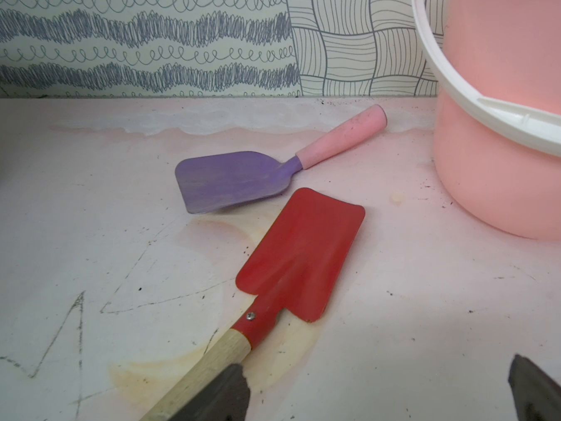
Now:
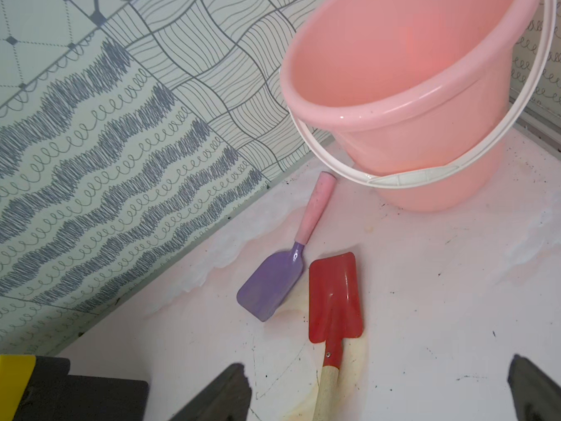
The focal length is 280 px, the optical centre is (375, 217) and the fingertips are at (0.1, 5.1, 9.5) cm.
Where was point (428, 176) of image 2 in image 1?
out of view
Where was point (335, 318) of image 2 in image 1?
[290, 275]
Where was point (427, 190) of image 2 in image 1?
[529, 181]
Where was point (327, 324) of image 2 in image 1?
[274, 275]
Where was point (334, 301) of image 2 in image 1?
[302, 252]
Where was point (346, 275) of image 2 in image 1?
[339, 232]
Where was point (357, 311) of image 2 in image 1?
[327, 286]
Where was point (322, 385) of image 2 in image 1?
[210, 356]
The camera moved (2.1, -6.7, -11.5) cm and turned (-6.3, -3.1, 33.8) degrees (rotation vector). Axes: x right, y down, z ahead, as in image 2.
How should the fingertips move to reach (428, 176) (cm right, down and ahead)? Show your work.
Same point in image 1: out of view, so can't triangulate
Depth by eye: about 24.6 cm
Right of the camera: about 4.7 cm
Down from the camera: about -3.3 cm
Offset = (right, down, depth) - fingertips = (4.7, -3.3, 24.6) - (0.1, 5.1, 9.5) = (4.6, -8.4, 15.1) cm
Between the fingers? no
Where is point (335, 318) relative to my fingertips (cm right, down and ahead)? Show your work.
Same point in image 1: (290, 275)
Lens distortion: small, but non-square pixels can throw off triangulation
Depth by eye: about 31.2 cm
Right of the camera: about -4.4 cm
Down from the camera: about 10.5 cm
Offset = (right, down, depth) - fingertips = (-4.4, 10.5, 31.2) - (0.1, 5.1, 9.5) = (-4.5, 5.4, 21.7) cm
Between the fingers? no
